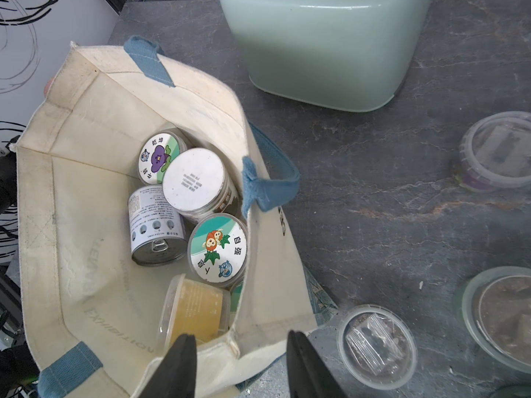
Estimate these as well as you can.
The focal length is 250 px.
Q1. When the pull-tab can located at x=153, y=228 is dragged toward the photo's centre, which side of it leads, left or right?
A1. right

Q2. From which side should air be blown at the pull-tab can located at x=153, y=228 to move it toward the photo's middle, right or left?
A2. left

